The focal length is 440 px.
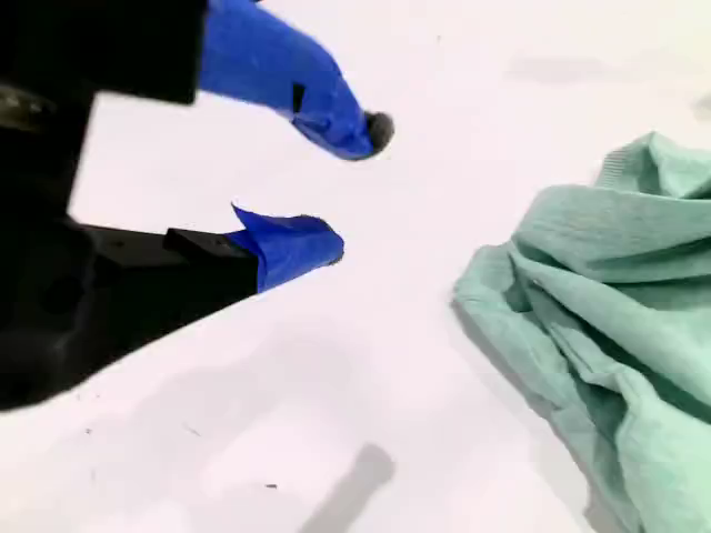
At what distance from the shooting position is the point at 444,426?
0.135 m

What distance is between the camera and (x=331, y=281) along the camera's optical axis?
7.60 inches

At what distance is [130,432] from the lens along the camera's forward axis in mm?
187

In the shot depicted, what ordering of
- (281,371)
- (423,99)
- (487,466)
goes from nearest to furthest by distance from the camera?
(487,466) < (281,371) < (423,99)

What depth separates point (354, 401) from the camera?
153 mm

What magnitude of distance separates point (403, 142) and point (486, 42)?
8.8cm

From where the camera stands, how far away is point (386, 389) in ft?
0.495

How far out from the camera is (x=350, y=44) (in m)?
0.330

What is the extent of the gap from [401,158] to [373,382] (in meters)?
0.123

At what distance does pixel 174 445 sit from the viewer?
0.173 meters

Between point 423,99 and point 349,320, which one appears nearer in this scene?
point 349,320

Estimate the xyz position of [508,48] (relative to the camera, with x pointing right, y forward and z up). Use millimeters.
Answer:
(84, 245, 127)

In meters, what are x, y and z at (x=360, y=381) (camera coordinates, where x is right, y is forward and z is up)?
(0.000, 0.157, -0.039)

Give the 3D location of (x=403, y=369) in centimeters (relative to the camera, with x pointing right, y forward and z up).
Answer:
(1.6, 15.3, -3.4)

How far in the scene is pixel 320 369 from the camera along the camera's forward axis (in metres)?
0.167

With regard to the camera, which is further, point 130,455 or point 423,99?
point 423,99

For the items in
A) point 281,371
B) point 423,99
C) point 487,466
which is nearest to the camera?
point 487,466

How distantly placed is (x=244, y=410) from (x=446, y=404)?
0.079 metres

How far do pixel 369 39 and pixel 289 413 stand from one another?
11.00 inches

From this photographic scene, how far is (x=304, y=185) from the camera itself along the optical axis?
0.246m

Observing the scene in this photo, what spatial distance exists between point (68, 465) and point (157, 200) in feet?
0.584

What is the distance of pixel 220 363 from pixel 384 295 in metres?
0.078

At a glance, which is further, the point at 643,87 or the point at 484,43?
the point at 484,43
